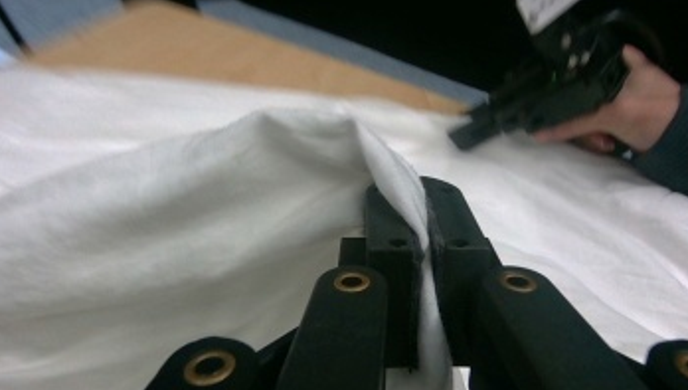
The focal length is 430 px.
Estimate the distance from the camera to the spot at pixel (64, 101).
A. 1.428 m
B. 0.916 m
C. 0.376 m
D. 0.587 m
C
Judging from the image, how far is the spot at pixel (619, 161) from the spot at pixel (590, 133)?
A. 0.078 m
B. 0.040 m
B
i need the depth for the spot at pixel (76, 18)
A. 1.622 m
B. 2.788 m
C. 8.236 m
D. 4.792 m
A
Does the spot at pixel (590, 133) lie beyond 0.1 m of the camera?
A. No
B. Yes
B
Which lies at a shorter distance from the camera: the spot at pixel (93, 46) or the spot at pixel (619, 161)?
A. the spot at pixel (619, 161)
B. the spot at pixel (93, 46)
A
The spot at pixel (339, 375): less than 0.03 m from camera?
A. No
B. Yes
A
